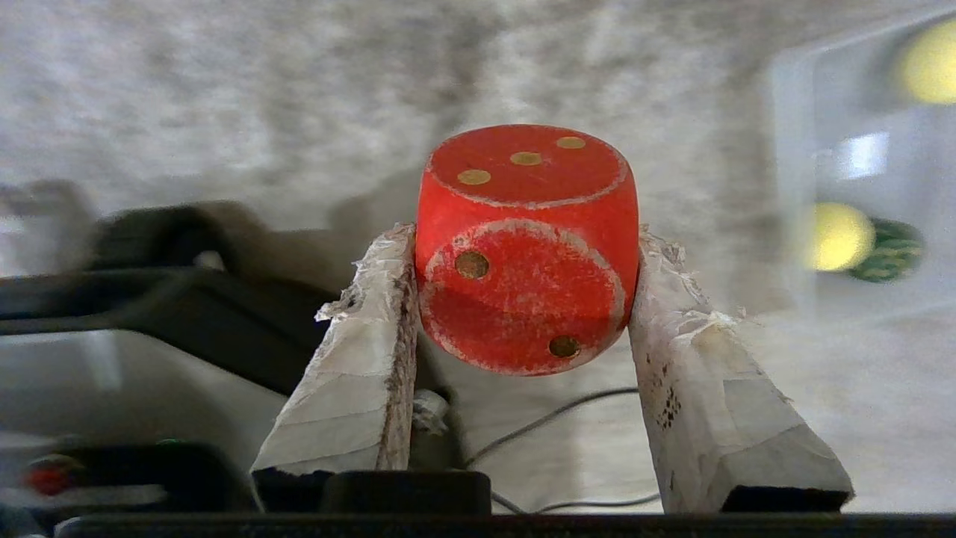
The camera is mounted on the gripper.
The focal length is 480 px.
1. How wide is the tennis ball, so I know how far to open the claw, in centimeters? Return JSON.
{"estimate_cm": 6.2}
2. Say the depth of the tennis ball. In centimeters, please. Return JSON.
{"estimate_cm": 44.0}
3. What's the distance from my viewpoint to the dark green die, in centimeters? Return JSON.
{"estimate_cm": 45.1}
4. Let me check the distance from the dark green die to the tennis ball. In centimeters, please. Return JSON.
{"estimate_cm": 6.4}
